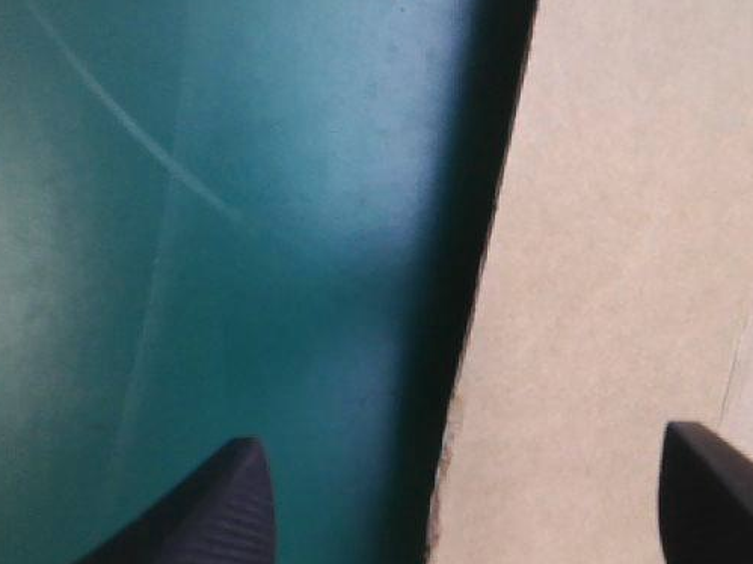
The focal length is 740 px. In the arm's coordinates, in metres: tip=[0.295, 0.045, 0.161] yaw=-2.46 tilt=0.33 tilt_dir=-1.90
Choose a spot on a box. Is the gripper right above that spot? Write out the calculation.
Box: pixel (630, 343)
Going straight down, the gripper lands at: (374, 353)
Gap right in the image: about 0.071 m
Gap up in the image: about -0.002 m
Image right, in the arm's axes = (cos(yaw), sin(yaw)) = (cos(-2.46), sin(-2.46)) = (-0.777, -0.630)
Image up, in the arm's axes = (-sin(yaw), cos(yaw)) = (0.630, -0.777)
Move = gap right * image right + gap up * image up = 0.071 * (-0.777, -0.630) + (-0.002) * (0.630, -0.777) = (-0.056, -0.043) m
New position = tip + move = (0.295, 0.045) + (-0.056, -0.043) = (0.239, 0.002) m
Distance to move = sqrt((-0.056)^2 + (-0.043)^2) = 0.071 m
Lined up (within 0.02 m)? 0.071 >= 0.02, so no
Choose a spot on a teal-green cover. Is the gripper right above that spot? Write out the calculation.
Teal-green cover: pixel (208, 266)
Going straight down, the gripper lands at: (374, 353)
Gap right in the image: about -0.040 m
Gap up in the image: about 0.026 m
Image right, in the arm's axes = (cos(yaw), sin(yaw)) = (cos(-2.46), sin(-2.46)) = (-0.777, -0.630)
Image up, in the arm's axes = (-sin(yaw), cos(yaw)) = (0.630, -0.777)
Move = gap right * image right + gap up * image up = -0.040 * (-0.777, -0.630) + 0.026 * (0.630, -0.777) = (0.047, 0.005) m
New position = tip + move = (0.295, 0.045) + (0.047, 0.005) = (0.342, 0.050) m
Distance to move = sqrt(0.047^2 + 0.005^2) = 0.047 m
Lined up (within 0.02 m)? 0.047 >= 0.02, so no
